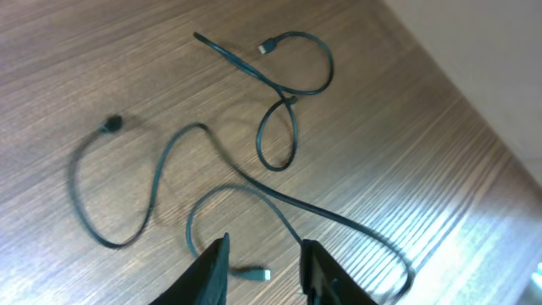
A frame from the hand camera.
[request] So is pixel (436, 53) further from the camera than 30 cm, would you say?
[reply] Yes.
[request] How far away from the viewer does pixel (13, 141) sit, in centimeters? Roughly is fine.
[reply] The depth is 33 cm.
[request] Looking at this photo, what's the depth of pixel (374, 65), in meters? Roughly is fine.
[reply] Close to 0.47 m.
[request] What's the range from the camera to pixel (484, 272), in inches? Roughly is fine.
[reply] Approximately 17 in.
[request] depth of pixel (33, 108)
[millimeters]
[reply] It's 339 mm away.
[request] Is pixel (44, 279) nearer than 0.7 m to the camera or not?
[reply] Yes.
